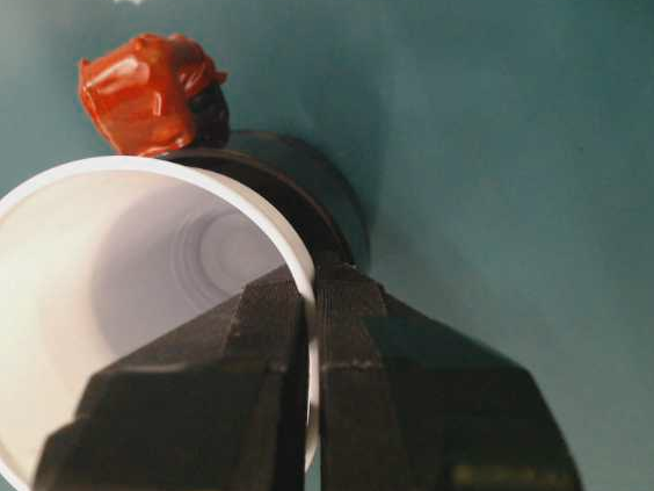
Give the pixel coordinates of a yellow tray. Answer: yellow tray not found
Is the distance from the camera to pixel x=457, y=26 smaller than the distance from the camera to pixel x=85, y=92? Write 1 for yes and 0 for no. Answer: 0
